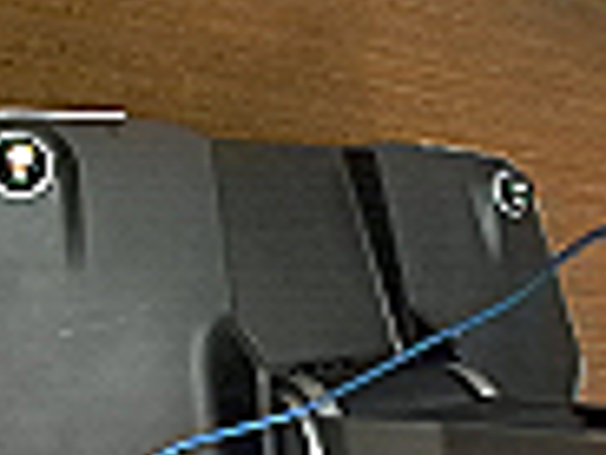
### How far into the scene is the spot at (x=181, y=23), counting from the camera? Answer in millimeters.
The depth is 880 mm.

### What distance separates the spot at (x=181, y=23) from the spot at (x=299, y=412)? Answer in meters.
That's roughly 0.659 m.

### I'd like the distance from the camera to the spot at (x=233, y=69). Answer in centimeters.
About 90.6 cm from the camera.

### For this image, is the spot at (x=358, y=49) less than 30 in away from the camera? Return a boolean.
False

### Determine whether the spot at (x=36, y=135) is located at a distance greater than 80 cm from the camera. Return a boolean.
False

